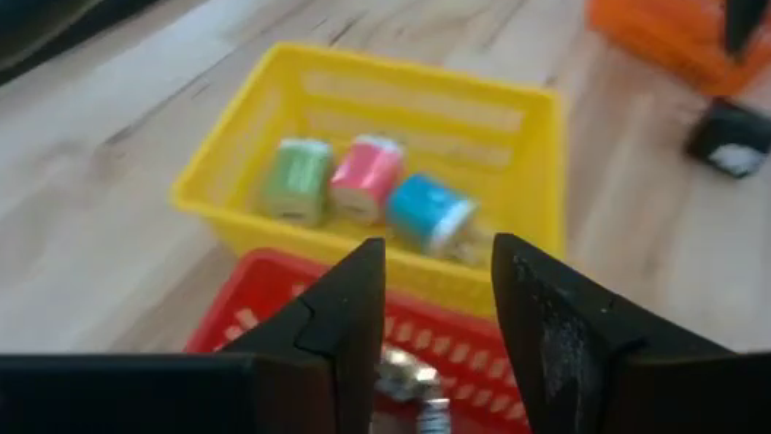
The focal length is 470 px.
Moving the red basket near 453,339 over to the black plug block near 733,136 requires a horizontal shift in the frame to the right.
Against the black plug block near 733,136, in depth from the camera, the red basket near 453,339 is closer.
Toward the black plug block near 733,136, the red basket near 453,339 must move in the image in this vertical direction: up.
